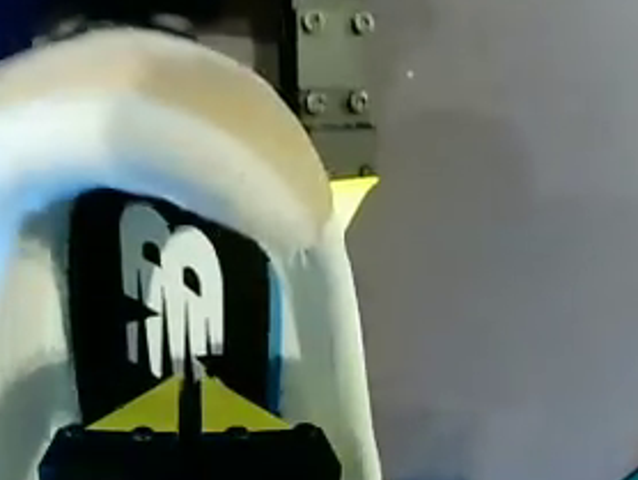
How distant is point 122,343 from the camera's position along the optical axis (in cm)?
11.6

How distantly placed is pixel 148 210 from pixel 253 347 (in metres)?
0.046

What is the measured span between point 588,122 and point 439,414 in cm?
15.1

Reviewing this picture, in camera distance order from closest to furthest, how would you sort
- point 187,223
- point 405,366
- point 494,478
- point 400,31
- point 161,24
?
1. point 187,223
2. point 161,24
3. point 400,31
4. point 405,366
5. point 494,478

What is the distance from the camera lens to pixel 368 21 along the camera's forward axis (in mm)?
113

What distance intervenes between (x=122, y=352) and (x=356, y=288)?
0.296 ft

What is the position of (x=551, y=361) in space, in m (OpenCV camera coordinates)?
(0.121, 0.061, 0.220)

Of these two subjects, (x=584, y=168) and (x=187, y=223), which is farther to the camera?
(x=584, y=168)

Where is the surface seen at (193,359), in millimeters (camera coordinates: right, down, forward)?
(-32, 32, 121)

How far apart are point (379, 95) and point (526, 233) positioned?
91mm

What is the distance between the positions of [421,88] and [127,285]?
0.126 metres

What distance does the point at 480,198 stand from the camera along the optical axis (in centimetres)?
19.0

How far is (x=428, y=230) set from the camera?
0.604 feet

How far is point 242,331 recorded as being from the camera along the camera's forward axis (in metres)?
0.124

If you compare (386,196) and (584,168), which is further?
(584,168)

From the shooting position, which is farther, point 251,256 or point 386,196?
point 386,196

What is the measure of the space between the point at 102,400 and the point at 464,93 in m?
0.167

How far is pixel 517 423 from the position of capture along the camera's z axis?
0.220m

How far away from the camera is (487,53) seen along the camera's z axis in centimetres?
18.3

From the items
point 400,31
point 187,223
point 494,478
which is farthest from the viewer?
point 494,478

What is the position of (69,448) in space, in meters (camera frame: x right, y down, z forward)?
(-0.043, 0.040, 0.074)

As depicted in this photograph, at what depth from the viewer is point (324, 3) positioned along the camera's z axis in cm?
10.8

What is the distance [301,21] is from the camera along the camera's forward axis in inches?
4.21
